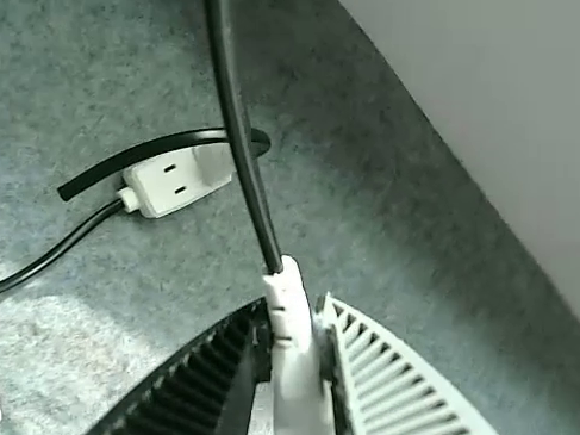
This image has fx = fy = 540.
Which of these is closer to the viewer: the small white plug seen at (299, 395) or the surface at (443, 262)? the small white plug seen at (299, 395)
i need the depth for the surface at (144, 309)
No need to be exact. 0.28 meters
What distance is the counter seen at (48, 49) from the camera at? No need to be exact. 0.26 meters
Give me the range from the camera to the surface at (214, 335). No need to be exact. 0.11 meters
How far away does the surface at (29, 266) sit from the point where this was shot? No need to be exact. 0.25 meters
